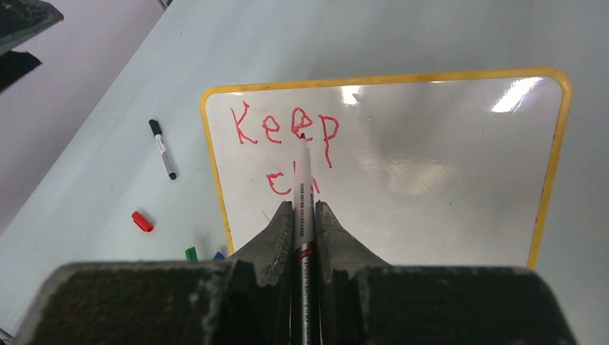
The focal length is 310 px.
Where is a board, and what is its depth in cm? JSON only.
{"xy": [434, 145], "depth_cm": 24.7}
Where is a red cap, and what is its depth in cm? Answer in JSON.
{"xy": [146, 226], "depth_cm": 45.0}
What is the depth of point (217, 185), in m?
0.33
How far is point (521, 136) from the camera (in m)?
0.23
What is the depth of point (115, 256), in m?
0.45
